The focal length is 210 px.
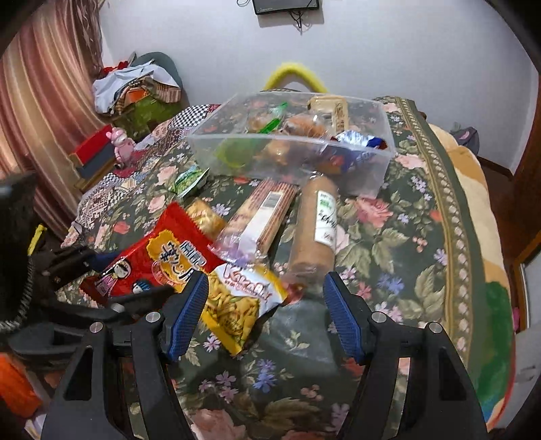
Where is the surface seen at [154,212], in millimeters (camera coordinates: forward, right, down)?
(286, -167, -19)

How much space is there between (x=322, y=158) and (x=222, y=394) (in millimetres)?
233

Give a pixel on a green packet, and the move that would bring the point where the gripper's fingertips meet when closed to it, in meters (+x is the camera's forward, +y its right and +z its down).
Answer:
(189, 181), offset (0.143, -0.104, -0.096)

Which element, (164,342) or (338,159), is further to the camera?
(338,159)

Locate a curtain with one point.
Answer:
(37, 102)

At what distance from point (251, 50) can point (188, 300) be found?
5.050 feet

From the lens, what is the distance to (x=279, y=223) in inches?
7.66

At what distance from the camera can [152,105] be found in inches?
47.44

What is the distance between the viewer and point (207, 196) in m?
0.276

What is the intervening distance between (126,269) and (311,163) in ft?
0.679

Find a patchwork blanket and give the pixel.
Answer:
[112,193]

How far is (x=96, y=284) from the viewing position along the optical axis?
113 mm

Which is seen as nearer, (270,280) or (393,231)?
(270,280)

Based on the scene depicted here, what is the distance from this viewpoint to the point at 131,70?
1.045 meters

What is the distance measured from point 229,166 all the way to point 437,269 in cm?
27.8

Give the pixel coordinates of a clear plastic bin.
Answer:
[372,169]

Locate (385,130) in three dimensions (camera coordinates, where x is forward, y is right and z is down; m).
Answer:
(0.203, 0.146, -0.113)

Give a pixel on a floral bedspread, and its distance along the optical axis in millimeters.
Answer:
(389, 244), 180 millimeters

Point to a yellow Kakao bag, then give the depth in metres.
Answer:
[237, 301], 0.144 metres

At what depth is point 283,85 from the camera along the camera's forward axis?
1209mm

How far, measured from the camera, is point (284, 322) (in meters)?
0.154

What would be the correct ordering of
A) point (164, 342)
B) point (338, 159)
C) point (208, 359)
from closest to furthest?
point (164, 342)
point (208, 359)
point (338, 159)

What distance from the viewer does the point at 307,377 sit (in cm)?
11.4
